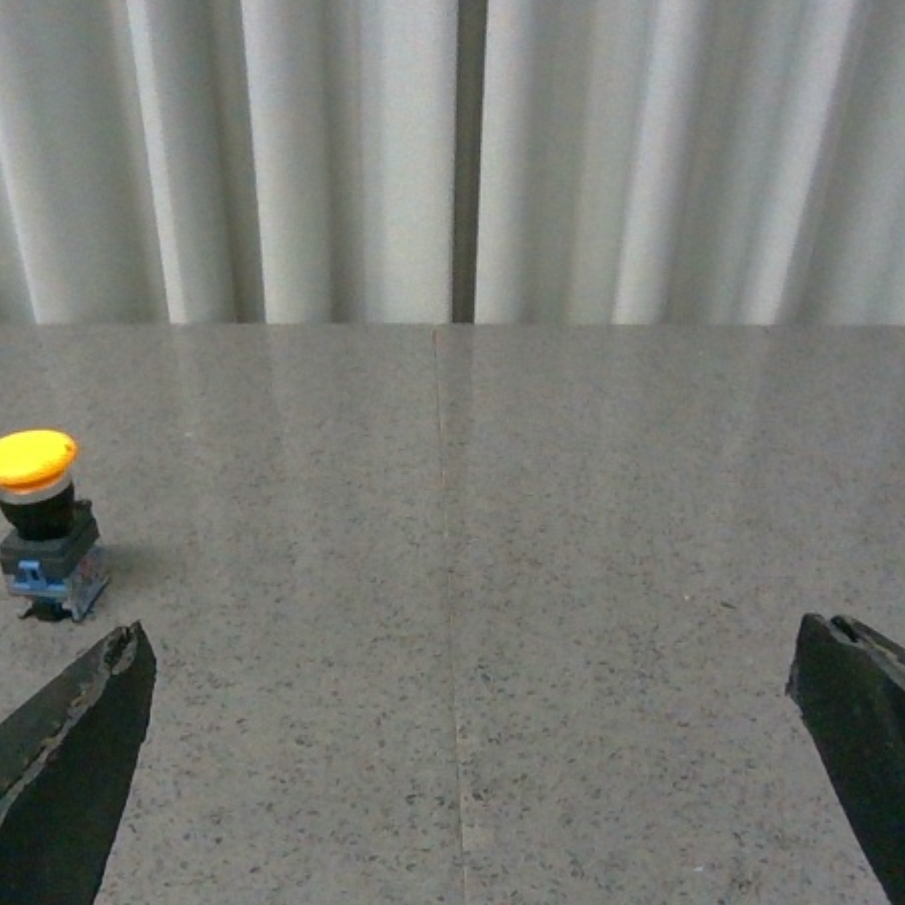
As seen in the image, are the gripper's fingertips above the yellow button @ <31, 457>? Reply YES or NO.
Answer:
NO.
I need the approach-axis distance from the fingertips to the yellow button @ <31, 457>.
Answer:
Approx. 20.0 centimeters.
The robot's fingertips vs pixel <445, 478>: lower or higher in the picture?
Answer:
Lower.
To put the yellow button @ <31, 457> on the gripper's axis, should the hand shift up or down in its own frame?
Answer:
Down.
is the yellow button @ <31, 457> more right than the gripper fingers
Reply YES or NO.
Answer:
NO.
